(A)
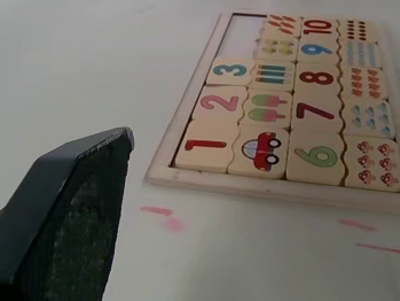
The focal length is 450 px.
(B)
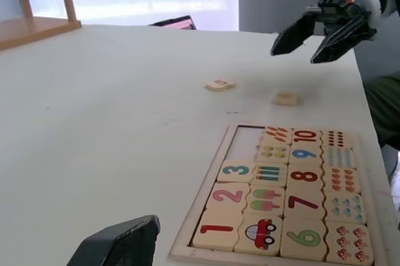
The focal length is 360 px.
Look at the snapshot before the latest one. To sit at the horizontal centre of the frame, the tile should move left.
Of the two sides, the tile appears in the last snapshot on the right.
